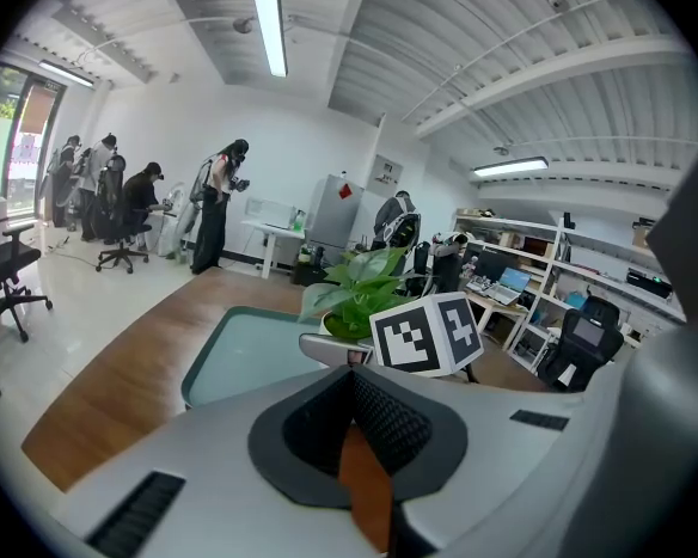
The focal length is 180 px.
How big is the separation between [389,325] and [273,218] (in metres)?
1.840

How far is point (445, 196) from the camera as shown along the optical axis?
9.993 feet

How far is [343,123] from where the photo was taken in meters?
2.285

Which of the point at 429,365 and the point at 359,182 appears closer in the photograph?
the point at 429,365

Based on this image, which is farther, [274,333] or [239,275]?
[239,275]

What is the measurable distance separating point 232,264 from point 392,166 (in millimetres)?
2913

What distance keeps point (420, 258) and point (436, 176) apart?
1.671 m

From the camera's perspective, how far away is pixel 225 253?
8.199 ft

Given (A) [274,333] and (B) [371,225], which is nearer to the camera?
(A) [274,333]

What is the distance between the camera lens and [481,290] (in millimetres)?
1780

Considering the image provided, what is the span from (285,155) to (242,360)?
288.8 centimetres

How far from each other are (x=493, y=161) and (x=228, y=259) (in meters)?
4.921

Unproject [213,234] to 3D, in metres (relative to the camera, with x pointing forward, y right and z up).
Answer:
(1.714, -1.514, 0.479)

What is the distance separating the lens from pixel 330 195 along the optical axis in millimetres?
2054

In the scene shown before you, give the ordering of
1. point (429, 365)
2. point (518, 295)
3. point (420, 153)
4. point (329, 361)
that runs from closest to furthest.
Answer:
point (429, 365) < point (329, 361) < point (518, 295) < point (420, 153)

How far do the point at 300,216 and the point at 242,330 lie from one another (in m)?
1.748

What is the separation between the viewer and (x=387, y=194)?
263.2 cm

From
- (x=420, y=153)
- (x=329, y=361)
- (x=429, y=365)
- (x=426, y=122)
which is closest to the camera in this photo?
(x=429, y=365)

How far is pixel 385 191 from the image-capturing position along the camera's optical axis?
2608 mm

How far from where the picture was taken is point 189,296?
1.070 ft

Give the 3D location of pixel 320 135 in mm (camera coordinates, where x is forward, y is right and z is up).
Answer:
(2273, -437, 2170)

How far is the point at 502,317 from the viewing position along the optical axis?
7.195 ft

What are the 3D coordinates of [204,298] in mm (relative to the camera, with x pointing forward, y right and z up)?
(347, -325, -46)
